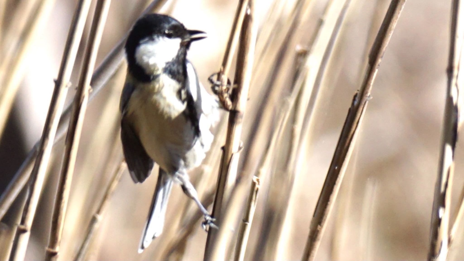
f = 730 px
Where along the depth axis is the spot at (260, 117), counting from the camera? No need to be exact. Roughly 289 millimetres.
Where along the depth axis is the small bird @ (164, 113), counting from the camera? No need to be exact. Roughly 344 millimetres.
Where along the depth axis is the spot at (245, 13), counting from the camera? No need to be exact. Roughly 263 millimetres.
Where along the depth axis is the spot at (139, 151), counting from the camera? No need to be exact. Roughly 365 millimetres.
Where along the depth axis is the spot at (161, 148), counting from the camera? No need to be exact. Roughly 359 millimetres.
